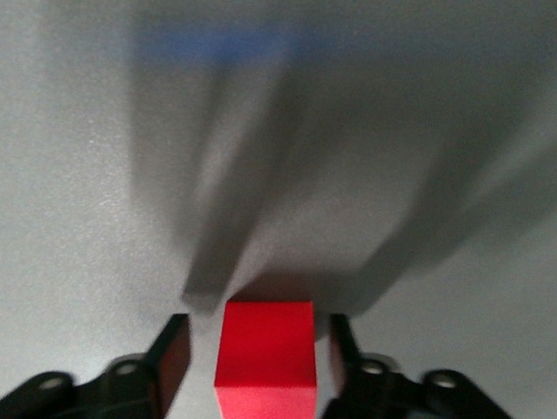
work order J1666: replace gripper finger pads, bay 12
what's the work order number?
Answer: it's J1666
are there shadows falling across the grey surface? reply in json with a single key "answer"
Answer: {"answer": "yes"}
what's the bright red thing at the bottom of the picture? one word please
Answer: block
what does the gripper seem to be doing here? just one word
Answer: grasping
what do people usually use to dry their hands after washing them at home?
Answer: a hand towel
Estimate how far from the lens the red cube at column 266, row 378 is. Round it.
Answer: 12cm.
